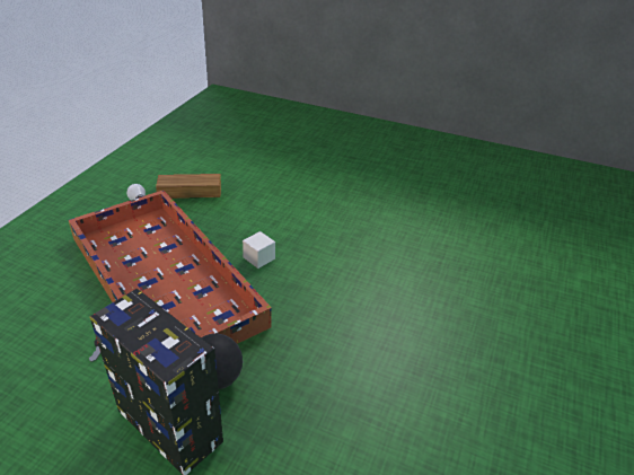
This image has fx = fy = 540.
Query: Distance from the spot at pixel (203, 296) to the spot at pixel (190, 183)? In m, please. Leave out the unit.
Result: 0.234
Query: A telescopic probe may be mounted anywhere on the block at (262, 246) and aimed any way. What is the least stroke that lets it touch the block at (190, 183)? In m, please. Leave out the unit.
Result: 0.140
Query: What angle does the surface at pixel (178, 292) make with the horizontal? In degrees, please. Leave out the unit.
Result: 0
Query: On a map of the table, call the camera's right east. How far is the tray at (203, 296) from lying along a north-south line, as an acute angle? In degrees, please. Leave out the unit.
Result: 39
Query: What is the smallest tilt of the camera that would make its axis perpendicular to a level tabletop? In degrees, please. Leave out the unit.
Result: 53
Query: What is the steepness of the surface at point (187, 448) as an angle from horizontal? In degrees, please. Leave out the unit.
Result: 90
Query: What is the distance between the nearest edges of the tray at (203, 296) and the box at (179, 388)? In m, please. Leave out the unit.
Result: 0.004
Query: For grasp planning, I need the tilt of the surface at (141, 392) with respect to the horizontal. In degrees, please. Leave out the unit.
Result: 90
